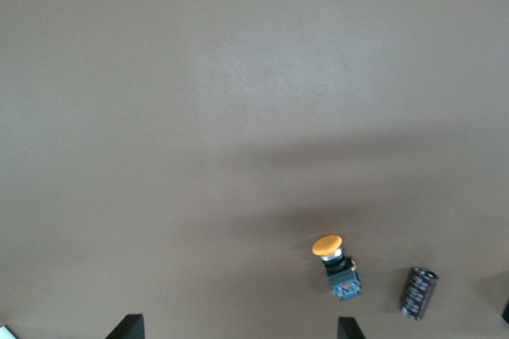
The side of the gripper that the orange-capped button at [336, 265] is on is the right.
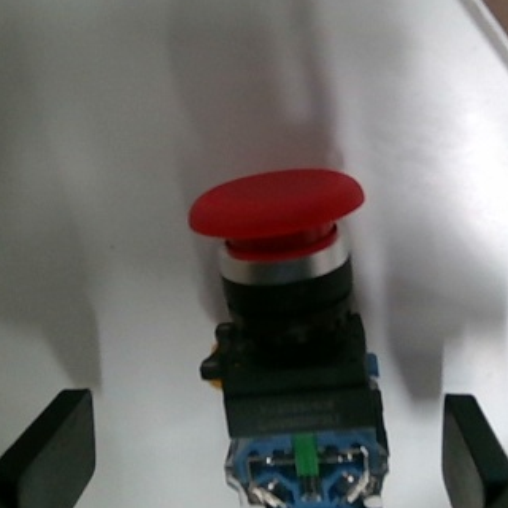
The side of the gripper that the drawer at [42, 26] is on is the left.
